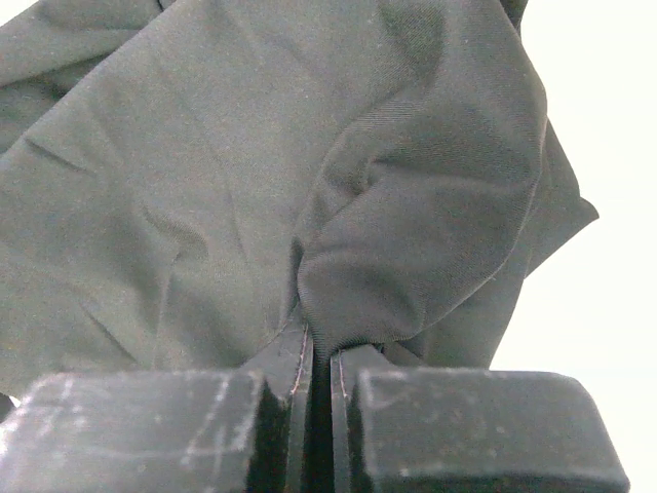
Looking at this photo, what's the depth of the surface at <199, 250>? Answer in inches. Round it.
Around 7 in.

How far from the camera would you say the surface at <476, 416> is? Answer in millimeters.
Around 32 mm.

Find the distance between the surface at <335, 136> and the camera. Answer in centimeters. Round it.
Around 15 cm.

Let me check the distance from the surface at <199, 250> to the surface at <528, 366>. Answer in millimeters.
Around 164 mm.

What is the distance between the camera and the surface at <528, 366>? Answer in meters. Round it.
Around 0.19 m.

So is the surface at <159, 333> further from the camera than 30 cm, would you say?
No.

